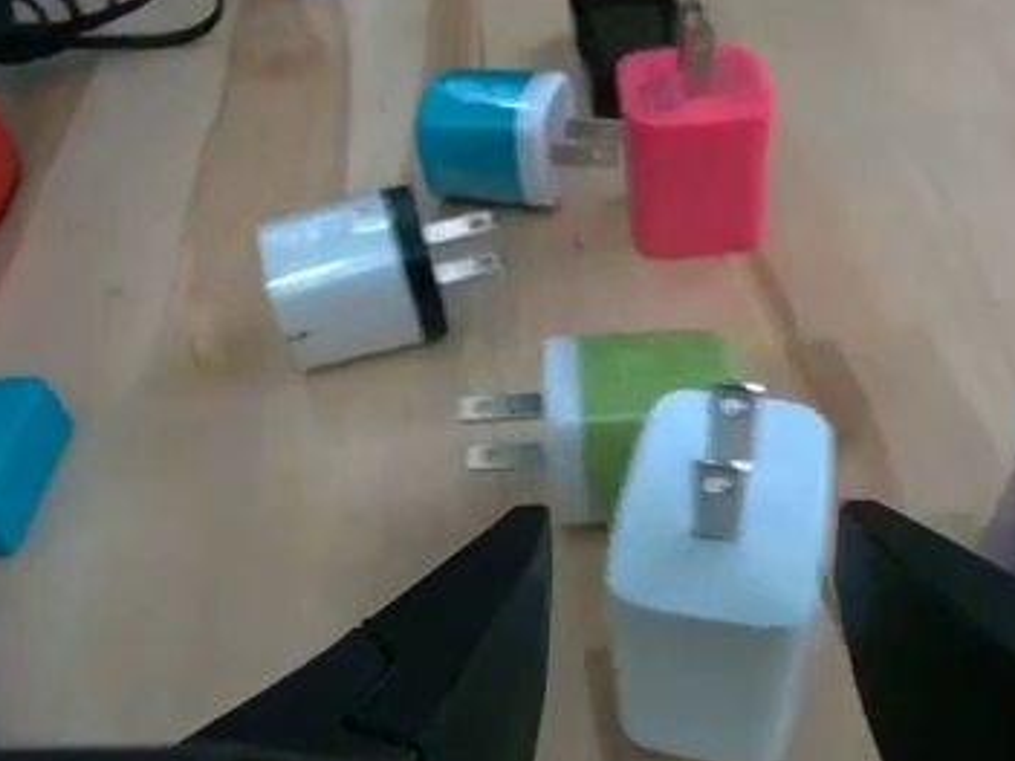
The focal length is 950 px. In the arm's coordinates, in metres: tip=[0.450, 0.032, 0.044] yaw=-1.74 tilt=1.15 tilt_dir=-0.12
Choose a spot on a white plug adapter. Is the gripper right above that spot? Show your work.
White plug adapter: pixel (715, 571)
Where the gripper would land: (724, 623)
Gap right in the image ≈ 0.000 m
Gap up in the image ≈ 0.005 m
Image right, in the arm's axes = (cos(yaw), sin(yaw)) = (cos(-1.74), sin(-1.74)) = (-0.168, -0.986)
Image up, in the arm's axes = (-sin(yaw), cos(yaw)) = (0.986, -0.168)
Move = gap right × image right + gap up × image up = 0.000 × (-0.168, -0.986) + 0.005 × (0.986, -0.168) = (0.005, -0.001) m
Target = tip + move = (0.450, 0.032) + (0.005, -0.001) = (0.455, 0.031) m
Distance to move = √(0.005² + (-0.001)²) = 0.005 m
Lined up (within 0.02 m)? 0.005 < 0.02, so yes
